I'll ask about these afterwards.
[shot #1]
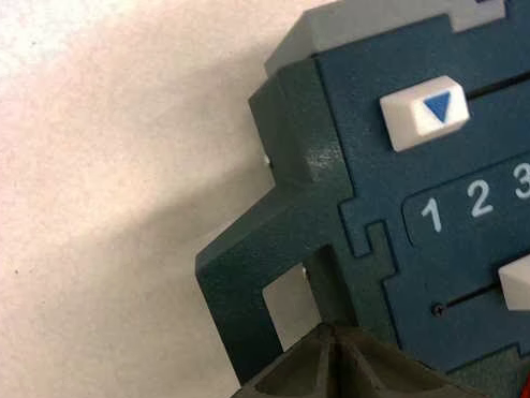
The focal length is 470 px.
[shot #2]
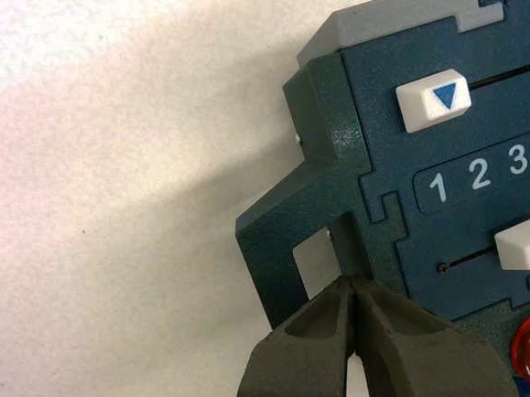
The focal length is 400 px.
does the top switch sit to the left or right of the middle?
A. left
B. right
B
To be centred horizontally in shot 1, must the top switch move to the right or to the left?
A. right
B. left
B
